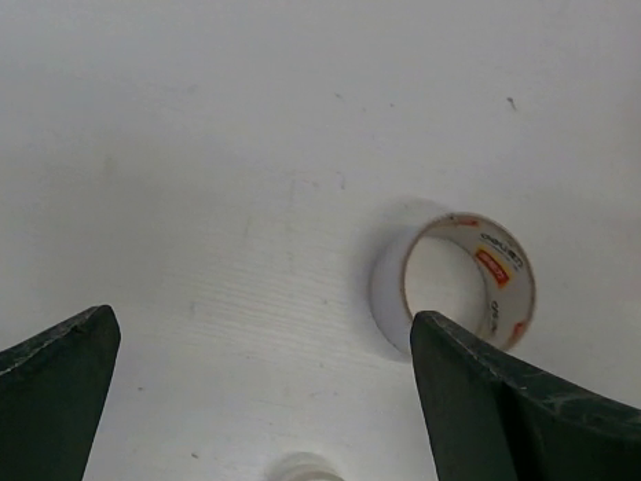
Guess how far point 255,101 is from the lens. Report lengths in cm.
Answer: roughly 33.9 centimetres
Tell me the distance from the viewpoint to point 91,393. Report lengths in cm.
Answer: roughly 12.6 centimetres
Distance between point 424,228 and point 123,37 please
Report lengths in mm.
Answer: roughly 214 millimetres
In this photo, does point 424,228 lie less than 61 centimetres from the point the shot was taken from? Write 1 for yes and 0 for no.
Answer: 1
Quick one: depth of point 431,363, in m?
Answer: roughly 0.133 metres
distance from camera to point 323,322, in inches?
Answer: roughly 12.7 inches
